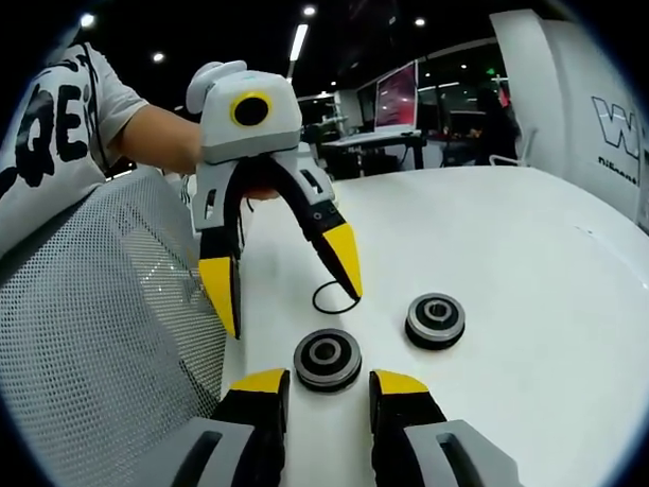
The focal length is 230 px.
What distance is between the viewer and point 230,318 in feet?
0.370

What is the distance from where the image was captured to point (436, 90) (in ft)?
8.694

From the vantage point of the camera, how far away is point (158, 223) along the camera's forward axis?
0.189m

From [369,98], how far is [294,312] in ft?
15.193

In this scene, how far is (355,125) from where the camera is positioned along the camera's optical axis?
3996 millimetres

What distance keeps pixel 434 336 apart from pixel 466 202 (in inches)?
12.57

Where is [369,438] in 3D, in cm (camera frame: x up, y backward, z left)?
(-10.5, -8.6, -2.4)

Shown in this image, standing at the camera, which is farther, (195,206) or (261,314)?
(261,314)

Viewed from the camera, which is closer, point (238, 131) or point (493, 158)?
point (238, 131)

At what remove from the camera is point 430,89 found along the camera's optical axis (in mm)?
2731

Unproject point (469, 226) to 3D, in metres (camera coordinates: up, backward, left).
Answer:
(0.027, -0.265, -0.200)

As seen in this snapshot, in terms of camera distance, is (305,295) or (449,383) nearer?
(449,383)

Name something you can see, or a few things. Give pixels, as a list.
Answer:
- ring (333,298)

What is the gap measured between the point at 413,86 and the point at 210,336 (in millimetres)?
721

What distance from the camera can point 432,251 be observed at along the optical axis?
228 millimetres

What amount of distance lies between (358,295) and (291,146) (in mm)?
129

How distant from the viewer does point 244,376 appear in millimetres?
134

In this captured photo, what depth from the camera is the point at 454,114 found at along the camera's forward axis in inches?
83.89
